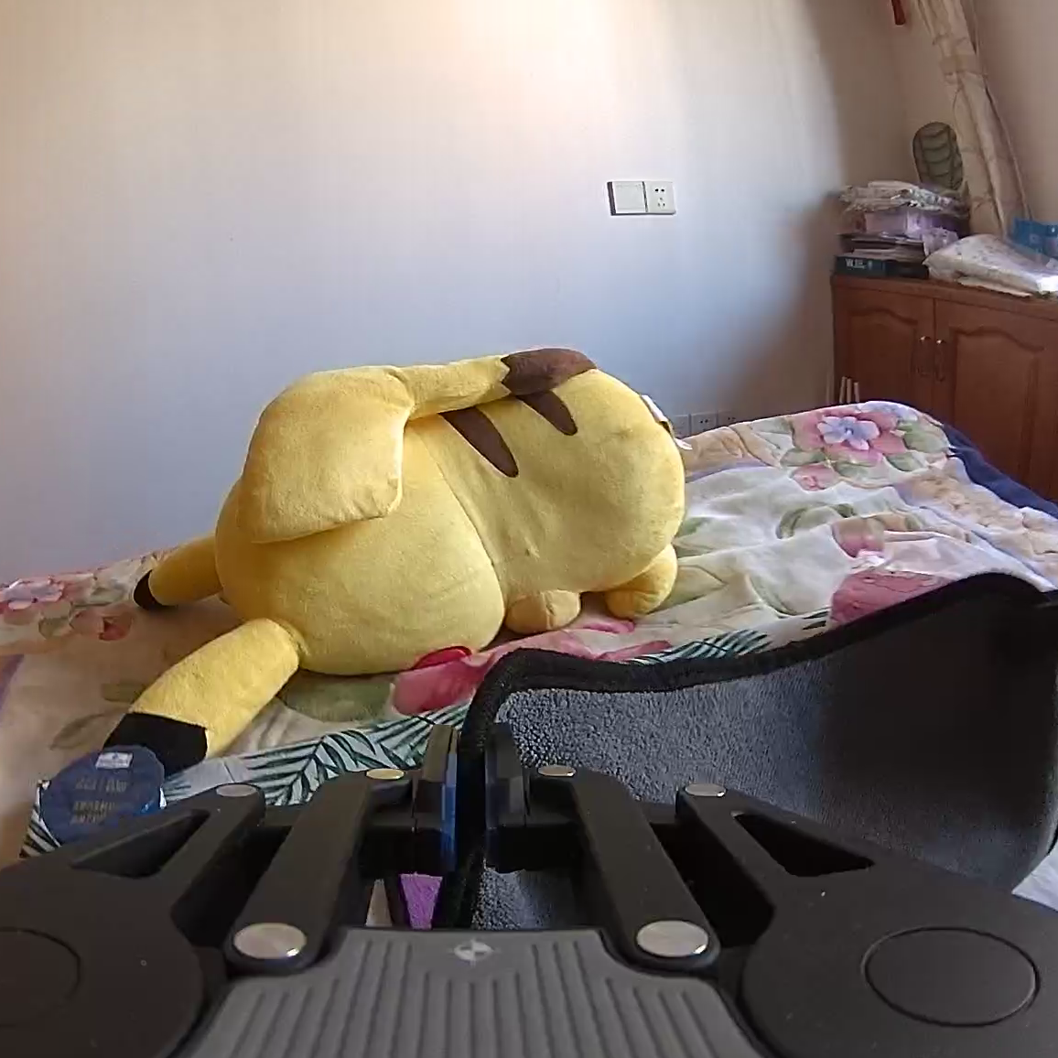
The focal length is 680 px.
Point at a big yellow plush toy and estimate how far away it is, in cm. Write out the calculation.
Pixel: (405, 512)
Edge pixels: (319, 374), (415, 661)
Span in the image = √((415 - 319)² + (661 - 374)²) = 303 px
Real span ≈ 22.4 cm
Depth = focal length × real span / span in the image = 680 × 22.4 / 303 = 50.3 cm
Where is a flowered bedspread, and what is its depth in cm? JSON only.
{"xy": [817, 516], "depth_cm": 67.8}
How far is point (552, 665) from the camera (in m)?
0.164
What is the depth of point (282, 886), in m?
0.069
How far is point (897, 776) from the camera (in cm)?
18.2
